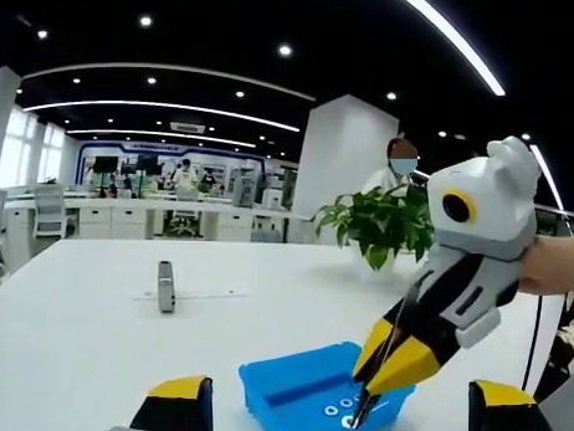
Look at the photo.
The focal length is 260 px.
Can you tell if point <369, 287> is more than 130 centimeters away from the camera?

no

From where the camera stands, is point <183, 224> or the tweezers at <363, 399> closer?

the tweezers at <363, 399>

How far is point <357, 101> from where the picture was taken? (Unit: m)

approximately 3.058 meters

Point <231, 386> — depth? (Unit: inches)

approximately 10.7 inches

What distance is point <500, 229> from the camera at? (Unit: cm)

approximately 12.1 centimeters

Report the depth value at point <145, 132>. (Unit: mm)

approximately 5037 millimeters

